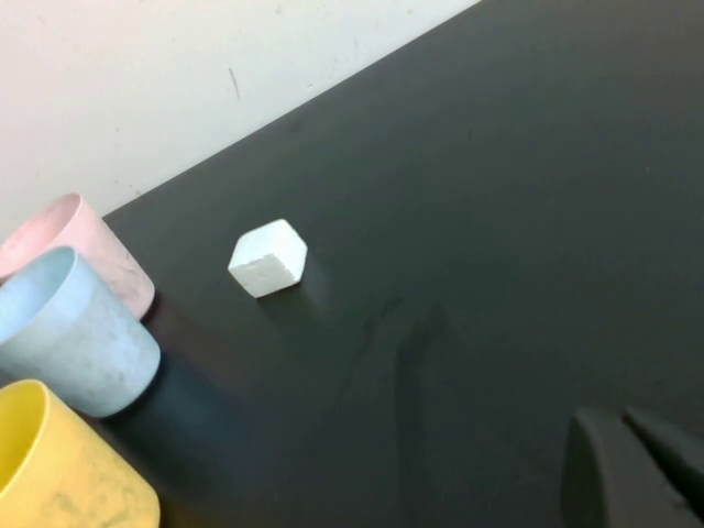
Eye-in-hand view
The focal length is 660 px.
From the viewpoint of this photo, the small white cube at 268,257 is 38.3cm away.
Seen from the camera, the spot at pixel 90,353 lies at a depth of 36.8cm.
From the viewpoint of this photo, the spot at pixel 490,31 is 48.4cm away.
The extra depth of the spot at pixel 246,131 over the spot at pixel 69,397 is 21.4cm.
Of the spot at pixel 274,454 and the spot at pixel 72,105, the one in front from the camera's view is the spot at pixel 274,454.
The estimated distance from the small white cube at 268,257 to the spot at pixel 490,31 is 24.5cm.
Between the spot at pixel 246,131 and the spot at pixel 513,381, the distance is 39.7cm.
